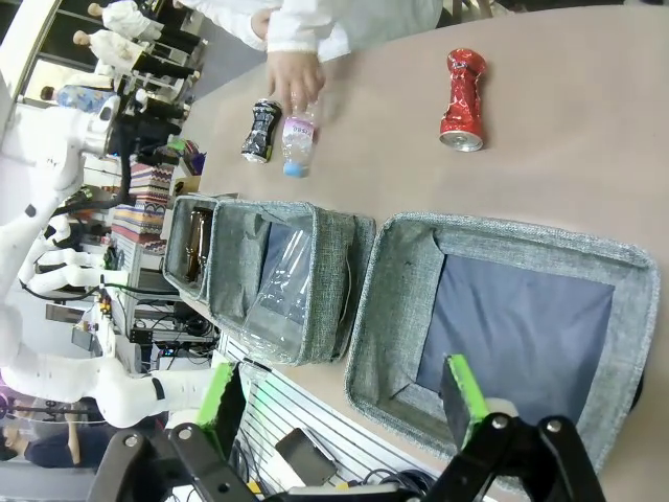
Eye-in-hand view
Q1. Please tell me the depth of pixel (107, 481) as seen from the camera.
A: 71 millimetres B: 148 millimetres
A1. A: 71 millimetres

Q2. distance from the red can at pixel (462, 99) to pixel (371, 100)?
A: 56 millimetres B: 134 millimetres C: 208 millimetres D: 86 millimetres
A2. C: 208 millimetres

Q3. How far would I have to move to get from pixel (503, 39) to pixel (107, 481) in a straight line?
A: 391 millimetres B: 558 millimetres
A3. B: 558 millimetres

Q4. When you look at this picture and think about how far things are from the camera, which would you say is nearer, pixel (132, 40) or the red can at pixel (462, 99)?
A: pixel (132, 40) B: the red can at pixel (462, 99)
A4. B: the red can at pixel (462, 99)

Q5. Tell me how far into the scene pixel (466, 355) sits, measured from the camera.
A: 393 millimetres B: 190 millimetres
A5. A: 393 millimetres

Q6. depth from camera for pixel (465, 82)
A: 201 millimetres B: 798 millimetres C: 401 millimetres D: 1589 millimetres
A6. C: 401 millimetres

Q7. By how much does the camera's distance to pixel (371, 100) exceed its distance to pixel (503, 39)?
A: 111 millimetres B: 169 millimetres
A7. B: 169 millimetres

